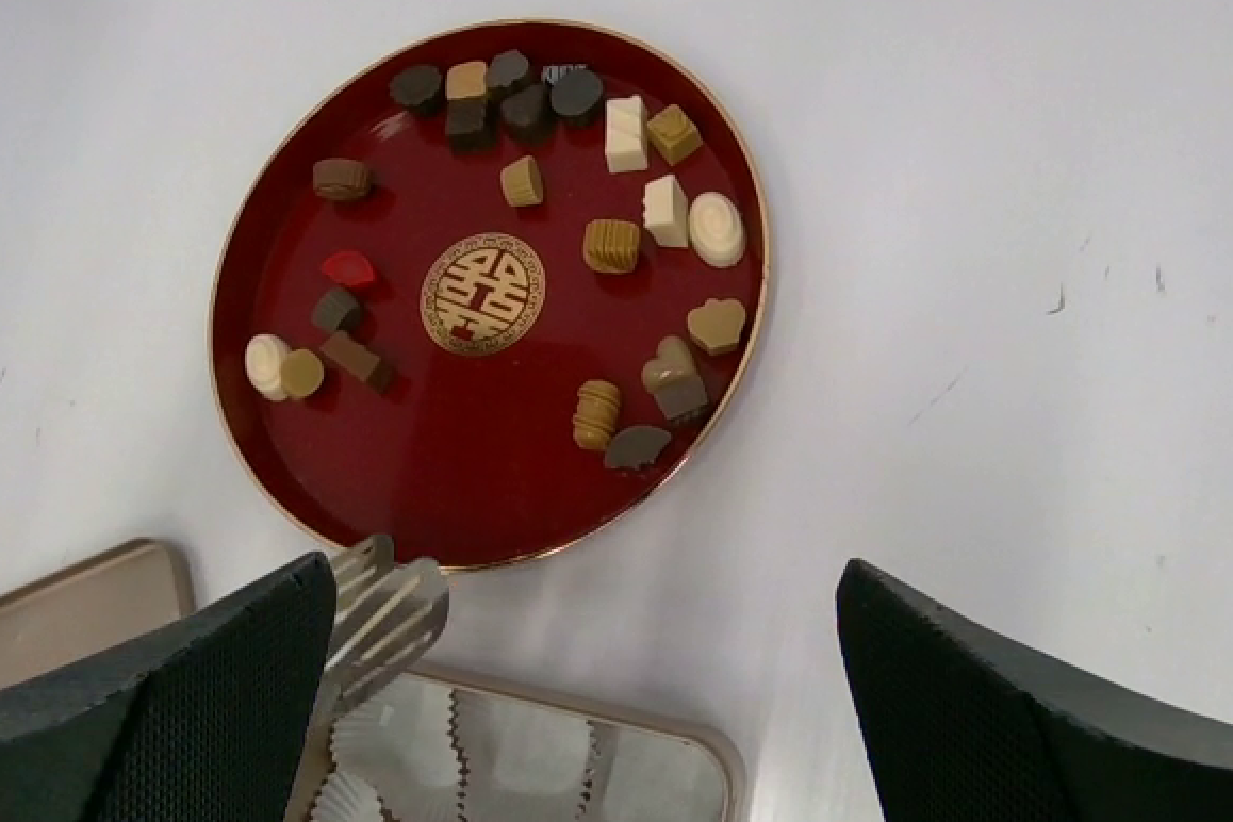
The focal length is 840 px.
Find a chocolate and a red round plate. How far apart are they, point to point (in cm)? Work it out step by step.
Chocolate: pixel (416, 90), depth ≈ 46.7 cm
Red round plate: pixel (458, 463), depth ≈ 41.6 cm
Gap in the image plane ≈ 21.4 cm
Depth gap = 46.7 − 41.6 = 5.1 cm
Distance = √(gap in the image plane² + depth gap²) = √(21.4² + 5.1²) = 22.0 cm
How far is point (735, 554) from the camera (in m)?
0.38
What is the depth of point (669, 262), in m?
0.42
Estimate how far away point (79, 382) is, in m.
0.49
